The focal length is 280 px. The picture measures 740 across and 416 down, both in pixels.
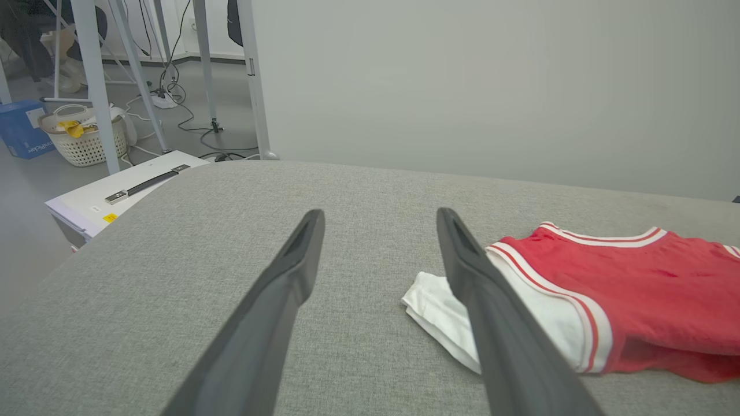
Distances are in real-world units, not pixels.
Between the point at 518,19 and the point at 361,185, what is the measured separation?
0.392 meters

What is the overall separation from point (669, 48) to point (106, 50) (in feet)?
8.608

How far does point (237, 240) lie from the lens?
10.11 inches

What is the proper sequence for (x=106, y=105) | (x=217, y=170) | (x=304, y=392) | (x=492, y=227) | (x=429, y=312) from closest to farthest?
(x=304, y=392) → (x=429, y=312) → (x=492, y=227) → (x=217, y=170) → (x=106, y=105)

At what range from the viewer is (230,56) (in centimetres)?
215.8

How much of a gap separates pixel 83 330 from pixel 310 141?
49.8 centimetres

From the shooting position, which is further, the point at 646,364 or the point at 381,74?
the point at 381,74

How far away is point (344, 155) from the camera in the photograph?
24.85 inches

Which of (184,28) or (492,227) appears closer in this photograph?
(492,227)

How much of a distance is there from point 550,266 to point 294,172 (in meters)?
0.305

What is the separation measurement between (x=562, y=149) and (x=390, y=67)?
38.0cm

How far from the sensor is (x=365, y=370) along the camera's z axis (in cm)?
17.2

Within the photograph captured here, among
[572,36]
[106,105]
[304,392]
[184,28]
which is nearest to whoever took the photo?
[304,392]

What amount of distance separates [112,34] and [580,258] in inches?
99.19

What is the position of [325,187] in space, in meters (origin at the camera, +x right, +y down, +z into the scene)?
(-0.052, -0.014, 0.341)

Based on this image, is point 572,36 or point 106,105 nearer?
point 572,36

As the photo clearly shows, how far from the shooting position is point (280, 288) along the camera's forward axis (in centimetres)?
7.5

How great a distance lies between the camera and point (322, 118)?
59.1cm

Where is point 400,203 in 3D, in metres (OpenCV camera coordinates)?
(0.036, 0.005, 0.320)

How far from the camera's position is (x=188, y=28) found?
2011mm

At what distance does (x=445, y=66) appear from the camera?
0.506 metres

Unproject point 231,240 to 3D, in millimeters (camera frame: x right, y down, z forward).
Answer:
(-126, 38, 256)

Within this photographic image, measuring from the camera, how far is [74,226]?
498mm
